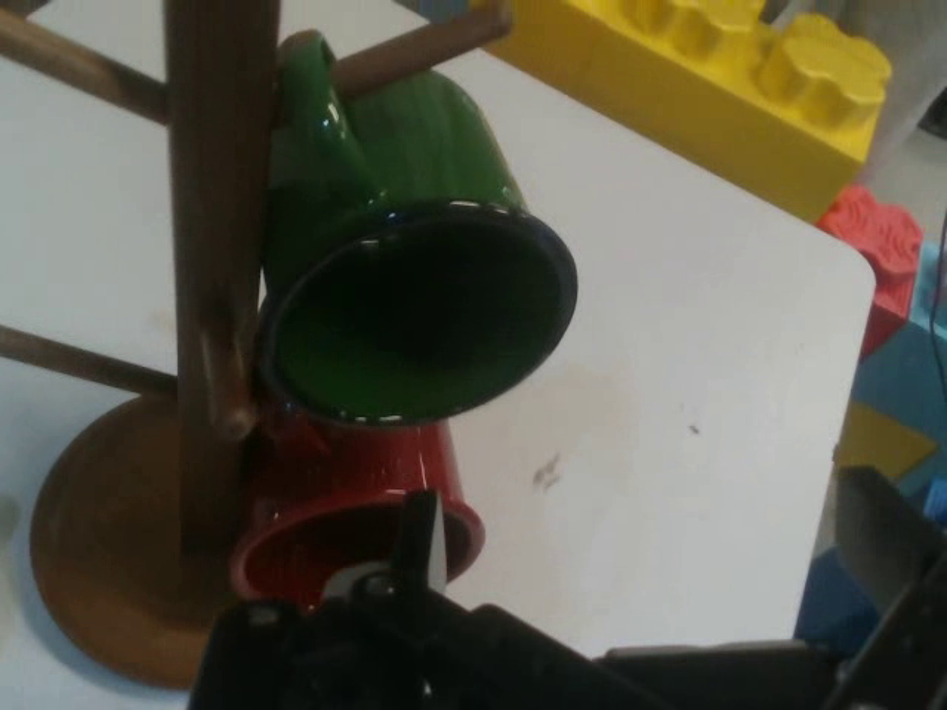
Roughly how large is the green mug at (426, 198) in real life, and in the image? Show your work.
Real size ≈ 10.3 cm
Opposite edges: (405, 423), (438, 76)
Size in pixels = sqrt((438 - 405)^2 + (423 - 76)^2) = 349 px
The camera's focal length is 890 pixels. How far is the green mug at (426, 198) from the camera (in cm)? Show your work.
Depth = focal length * real size / size in pixels = 890 * 10.3 / 349 = 26.3 cm
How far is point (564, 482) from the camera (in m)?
0.479
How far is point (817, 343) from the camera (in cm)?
58.3
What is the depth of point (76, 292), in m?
0.468
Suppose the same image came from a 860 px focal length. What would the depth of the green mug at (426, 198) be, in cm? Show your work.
Depth = focal length * real size / size in pixels = 860 * 10.3 / 349 = 25.4 cm
